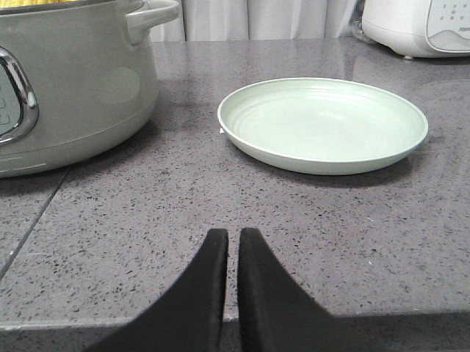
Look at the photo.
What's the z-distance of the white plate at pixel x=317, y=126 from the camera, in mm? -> approximately 382 mm
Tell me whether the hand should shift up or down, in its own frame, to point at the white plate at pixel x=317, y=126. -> down
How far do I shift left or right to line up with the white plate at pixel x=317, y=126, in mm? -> 88 mm to the right
